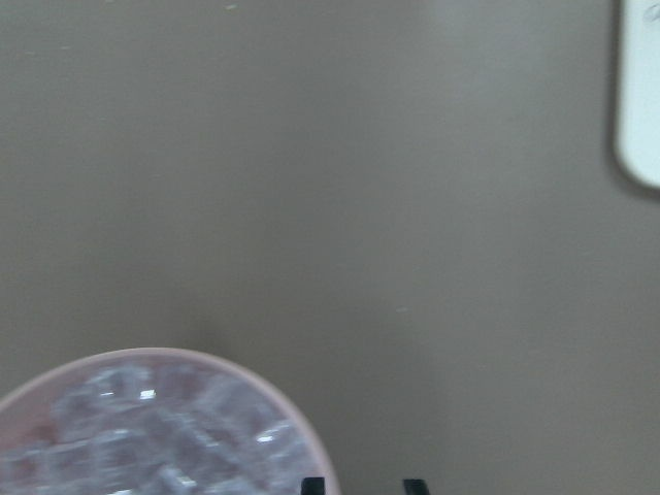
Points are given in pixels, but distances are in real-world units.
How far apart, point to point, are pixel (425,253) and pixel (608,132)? It's about 203 mm.
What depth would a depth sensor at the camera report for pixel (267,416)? 261 mm or so.
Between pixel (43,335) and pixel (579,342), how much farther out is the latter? Around 57 mm deeper.
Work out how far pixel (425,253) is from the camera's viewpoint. 370 mm from the camera.
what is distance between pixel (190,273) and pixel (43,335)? About 102 mm apart.
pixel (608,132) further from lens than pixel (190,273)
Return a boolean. True
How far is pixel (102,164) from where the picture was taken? Depth: 345 mm.
